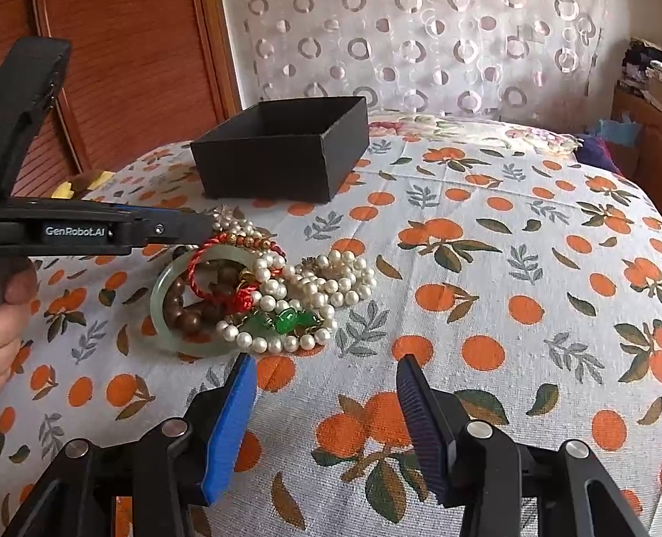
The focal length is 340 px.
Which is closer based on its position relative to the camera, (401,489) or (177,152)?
(401,489)

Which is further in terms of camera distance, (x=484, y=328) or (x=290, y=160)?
(x=290, y=160)

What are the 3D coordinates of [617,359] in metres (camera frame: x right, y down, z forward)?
(0.151, 0.046, 0.129)

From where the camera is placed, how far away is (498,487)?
0.174 ft

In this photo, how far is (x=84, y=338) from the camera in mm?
184

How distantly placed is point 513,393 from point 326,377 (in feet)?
0.28

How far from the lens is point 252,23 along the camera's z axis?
5.996 ft

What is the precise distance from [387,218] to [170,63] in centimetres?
121.3

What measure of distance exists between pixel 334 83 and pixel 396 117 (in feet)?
3.13

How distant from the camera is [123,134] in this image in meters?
0.89

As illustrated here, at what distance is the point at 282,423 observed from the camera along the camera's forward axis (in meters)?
0.14

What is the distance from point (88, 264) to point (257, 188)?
17.0 centimetres

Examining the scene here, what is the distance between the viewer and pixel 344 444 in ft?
0.41

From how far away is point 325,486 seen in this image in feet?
0.37

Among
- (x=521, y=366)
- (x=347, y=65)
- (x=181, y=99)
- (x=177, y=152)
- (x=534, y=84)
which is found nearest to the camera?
(x=521, y=366)

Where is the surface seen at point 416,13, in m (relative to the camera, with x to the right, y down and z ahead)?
(0.495, -1.479, 1.536)

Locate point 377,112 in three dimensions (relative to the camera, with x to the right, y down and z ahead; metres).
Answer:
(0.202, -0.673, 1.362)

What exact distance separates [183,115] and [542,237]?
4.249 feet

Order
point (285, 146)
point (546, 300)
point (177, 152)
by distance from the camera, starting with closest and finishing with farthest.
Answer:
point (546, 300) < point (285, 146) < point (177, 152)

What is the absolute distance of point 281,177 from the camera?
0.26 meters

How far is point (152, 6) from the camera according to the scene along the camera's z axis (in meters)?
0.81

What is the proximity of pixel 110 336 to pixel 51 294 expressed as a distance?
114 millimetres

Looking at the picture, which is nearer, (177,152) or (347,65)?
(177,152)
